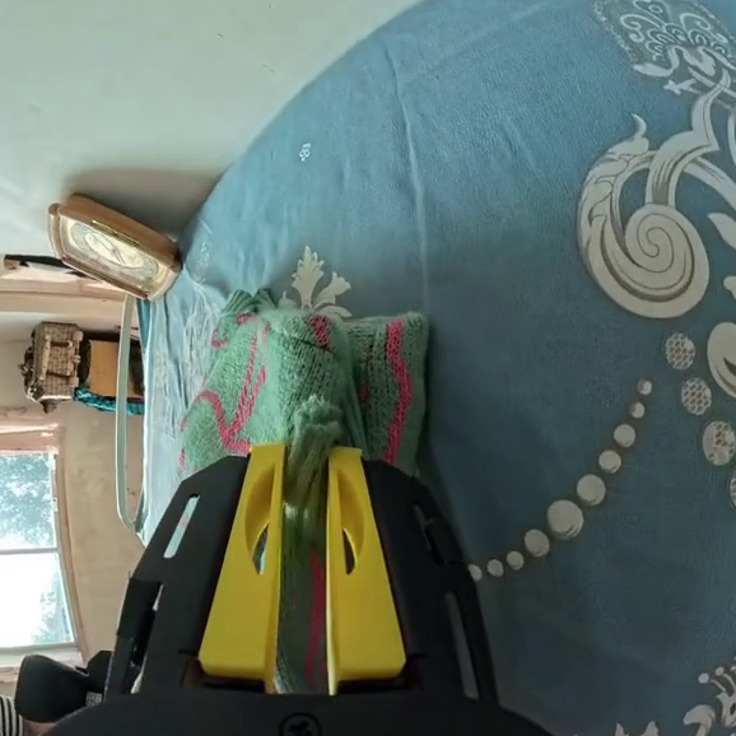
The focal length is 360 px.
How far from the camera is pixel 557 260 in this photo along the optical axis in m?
0.171

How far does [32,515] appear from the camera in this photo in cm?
204.3

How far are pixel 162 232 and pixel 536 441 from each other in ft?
2.944

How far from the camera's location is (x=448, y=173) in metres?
0.225

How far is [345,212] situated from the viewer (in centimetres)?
30.2

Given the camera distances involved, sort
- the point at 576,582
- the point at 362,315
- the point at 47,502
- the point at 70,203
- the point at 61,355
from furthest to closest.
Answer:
the point at 47,502, the point at 61,355, the point at 70,203, the point at 362,315, the point at 576,582

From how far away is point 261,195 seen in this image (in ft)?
1.422

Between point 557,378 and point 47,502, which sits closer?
point 557,378

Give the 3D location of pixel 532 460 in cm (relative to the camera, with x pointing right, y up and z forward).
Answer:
(8.4, -4.2, 16.6)

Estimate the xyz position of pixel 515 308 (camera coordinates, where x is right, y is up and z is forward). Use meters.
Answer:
(0.078, 0.034, 0.186)

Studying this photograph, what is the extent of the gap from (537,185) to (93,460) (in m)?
3.366

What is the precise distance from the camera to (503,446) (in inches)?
7.06

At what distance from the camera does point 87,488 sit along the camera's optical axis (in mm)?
2305

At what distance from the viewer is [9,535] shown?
185.0 cm

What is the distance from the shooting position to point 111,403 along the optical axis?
2.024 m

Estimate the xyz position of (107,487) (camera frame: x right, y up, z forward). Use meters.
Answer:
(-2.277, -0.948, 2.434)

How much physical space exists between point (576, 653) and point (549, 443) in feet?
0.342

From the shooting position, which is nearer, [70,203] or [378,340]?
[378,340]

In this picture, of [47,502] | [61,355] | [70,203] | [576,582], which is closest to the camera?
[576,582]

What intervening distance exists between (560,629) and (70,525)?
3537mm

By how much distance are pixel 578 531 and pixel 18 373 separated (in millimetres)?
3350

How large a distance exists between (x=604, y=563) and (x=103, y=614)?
13.069 ft
